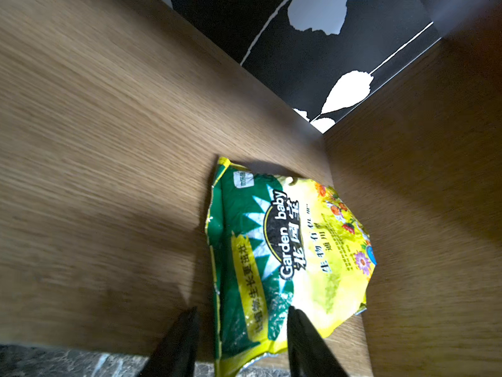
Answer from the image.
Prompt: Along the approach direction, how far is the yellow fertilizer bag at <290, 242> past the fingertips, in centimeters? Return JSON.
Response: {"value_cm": 2.9}

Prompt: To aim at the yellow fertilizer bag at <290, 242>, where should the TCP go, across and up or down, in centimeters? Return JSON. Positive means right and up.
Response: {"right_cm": 2.6, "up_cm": 1.5}

